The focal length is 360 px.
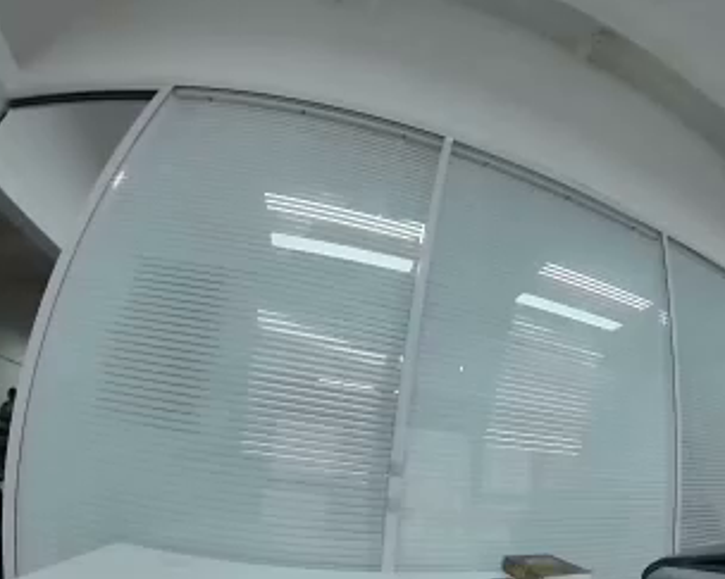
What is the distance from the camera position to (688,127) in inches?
73.24

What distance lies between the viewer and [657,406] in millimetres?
1020

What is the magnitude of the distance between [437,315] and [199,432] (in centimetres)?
74.5

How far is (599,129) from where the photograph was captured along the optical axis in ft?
5.351

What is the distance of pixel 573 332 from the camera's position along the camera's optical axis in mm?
1136

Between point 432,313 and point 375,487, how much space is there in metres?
0.544

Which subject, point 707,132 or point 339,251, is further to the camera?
point 707,132

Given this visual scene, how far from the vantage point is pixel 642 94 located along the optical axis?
1.874 m

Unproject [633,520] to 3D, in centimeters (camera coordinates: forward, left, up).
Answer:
(81.2, -88.6, -77.2)

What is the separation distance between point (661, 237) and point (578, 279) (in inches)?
25.95

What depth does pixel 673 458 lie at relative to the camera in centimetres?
91.8

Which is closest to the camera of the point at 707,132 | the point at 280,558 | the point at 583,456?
the point at 280,558

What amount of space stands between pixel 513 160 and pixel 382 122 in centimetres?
52.2

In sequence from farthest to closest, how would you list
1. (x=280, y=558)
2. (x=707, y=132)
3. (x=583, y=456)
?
(x=707, y=132)
(x=583, y=456)
(x=280, y=558)

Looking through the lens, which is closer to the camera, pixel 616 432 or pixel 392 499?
pixel 392 499

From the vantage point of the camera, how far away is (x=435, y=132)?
1419 millimetres

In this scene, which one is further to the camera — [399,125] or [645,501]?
[399,125]

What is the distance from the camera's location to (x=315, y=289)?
1139mm

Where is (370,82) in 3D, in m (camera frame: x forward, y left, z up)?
(1.501, 0.013, 0.831)

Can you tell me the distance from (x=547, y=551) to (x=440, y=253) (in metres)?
1.035

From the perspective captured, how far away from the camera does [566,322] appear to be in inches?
45.38

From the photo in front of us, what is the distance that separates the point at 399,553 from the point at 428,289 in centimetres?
79.0

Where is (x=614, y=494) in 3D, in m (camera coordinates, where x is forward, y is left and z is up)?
(0.859, -0.807, -0.665)
